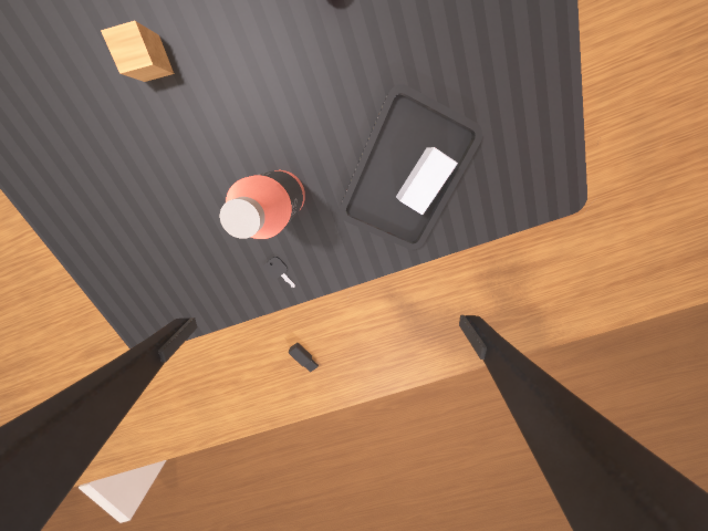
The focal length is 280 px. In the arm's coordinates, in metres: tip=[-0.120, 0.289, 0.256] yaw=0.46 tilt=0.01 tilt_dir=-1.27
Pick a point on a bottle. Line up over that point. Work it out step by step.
Bottle: at (262, 205)
Where the gripper would land: (344, 208)
Gap right in the picture ≈ -0.062 m
Gap up in the picture ≈ 0.023 m
Picture right, in the arm's axes = (cos(yaw), sin(yaw)) = (cos(0.46), sin(0.46)) = (0.896, 0.444)
Picture up, in the arm's axes = (-sin(yaw), cos(yaw)) = (-0.444, 0.896)
Move = gap right * picture right + gap up * picture up = -0.062 * (0.896, 0.444) + 0.023 * (-0.444, 0.896) = (-0.066, -0.007) m
Goal = tip + move = (-0.120, 0.289) + (-0.066, -0.007) = (-0.186, 0.282) m
Distance to move = sqrt((-0.066)^2 + (-0.007)^2) = 0.066 m
Lined up before moving (within 0.02 m)? 0.066 >= 0.02, so no
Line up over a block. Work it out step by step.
Block: at (426, 179)
Where the gripper would land: (344, 208)
Gap right in the picture ≈ 0.087 m
Gap up in the picture ≈ 0.034 m
Picture right, in the arm's axes = (cos(yaw), sin(yaw)) = (cos(0.46), sin(0.46)) = (0.896, 0.444)
Picture up, in the arm's axes = (-sin(yaw), cos(yaw)) = (-0.444, 0.896)
Move = gap right * picture right + gap up * picture up = 0.087 * (0.896, 0.444) + 0.034 * (-0.444, 0.896) = (0.063, 0.069) m
Goal = tip + move = (-0.120, 0.289) + (0.063, 0.069) = (-0.057, 0.358) m
Distance to move = sqrt(0.063^2 + 0.069^2) = 0.093 m
Lined up before moving (within 0.02 m)? 0.093 >= 0.02, so no
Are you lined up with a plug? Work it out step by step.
Plug: at (302, 356)
Where the gripper would land: (344, 208)
Gap right in the picture ≈ -0.065 m
Gap up in the picture ≈ -0.213 m
Picture right, in the arm's axes = (cos(yaw), sin(yaw)) = (cos(0.46), sin(0.46)) = (0.896, 0.444)
Picture up, in the arm's axes = (-sin(yaw), cos(yaw)) = (-0.444, 0.896)
Move = gap right * picture right + gap up * picture up = -0.065 * (0.896, 0.444) + (-0.213) * (-0.444, 0.896) = (0.036, -0.220) m
Goal = tip + move = (-0.120, 0.289) + (0.036, -0.220) = (-0.084, 0.069) m
Distance to move = sqrt(0.036^2 + (-0.220)^2) = 0.223 m
Lined up (within 0.02 m)? 0.223 >= 0.02, so no
